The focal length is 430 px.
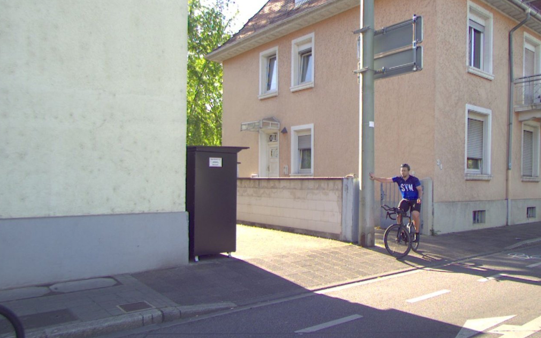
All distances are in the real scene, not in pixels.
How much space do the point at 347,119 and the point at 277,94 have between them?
414 centimetres

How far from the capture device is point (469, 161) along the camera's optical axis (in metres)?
13.1

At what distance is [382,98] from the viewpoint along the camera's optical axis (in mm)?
13439

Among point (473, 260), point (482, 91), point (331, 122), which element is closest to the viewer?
point (473, 260)

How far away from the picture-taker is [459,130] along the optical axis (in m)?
12.7

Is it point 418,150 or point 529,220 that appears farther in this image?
point 529,220

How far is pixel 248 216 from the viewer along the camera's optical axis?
13.2 metres

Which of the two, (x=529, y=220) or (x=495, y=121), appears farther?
(x=529, y=220)

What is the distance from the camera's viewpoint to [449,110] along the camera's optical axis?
40.4 ft

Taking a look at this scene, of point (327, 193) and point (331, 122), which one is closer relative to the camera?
point (327, 193)

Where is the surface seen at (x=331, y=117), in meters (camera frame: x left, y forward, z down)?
(-2.17, 15.23, -1.78)

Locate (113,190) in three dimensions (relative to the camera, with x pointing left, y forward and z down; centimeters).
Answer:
(237, 660, 32)

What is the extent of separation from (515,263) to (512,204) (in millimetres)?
7470

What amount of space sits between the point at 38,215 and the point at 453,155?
1082cm

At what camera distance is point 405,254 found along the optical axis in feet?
28.5

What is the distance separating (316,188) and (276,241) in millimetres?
1935

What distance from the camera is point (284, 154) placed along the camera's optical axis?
17.3 metres

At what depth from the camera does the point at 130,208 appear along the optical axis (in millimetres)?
6754

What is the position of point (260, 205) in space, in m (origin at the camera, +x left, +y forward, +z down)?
(0.29, 12.72, 1.05)

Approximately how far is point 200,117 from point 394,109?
1789 cm

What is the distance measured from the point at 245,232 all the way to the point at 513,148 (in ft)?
32.9

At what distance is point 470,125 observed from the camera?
525 inches

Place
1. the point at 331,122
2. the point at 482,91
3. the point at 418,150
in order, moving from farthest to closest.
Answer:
the point at 331,122, the point at 482,91, the point at 418,150
